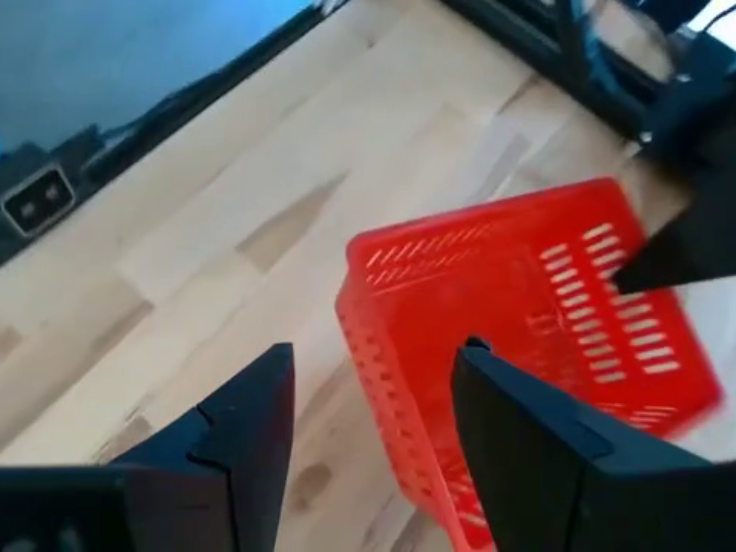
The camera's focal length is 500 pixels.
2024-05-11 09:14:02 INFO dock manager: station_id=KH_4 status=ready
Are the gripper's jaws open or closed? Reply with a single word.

Open

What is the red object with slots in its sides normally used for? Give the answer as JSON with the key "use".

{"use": "holding and storing small items"}

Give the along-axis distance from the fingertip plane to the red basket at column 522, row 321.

0.167 m

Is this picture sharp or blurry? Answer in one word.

Blurry

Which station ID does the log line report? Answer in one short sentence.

The station ID is KH_4.

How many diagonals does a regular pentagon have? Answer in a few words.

Five diagonals

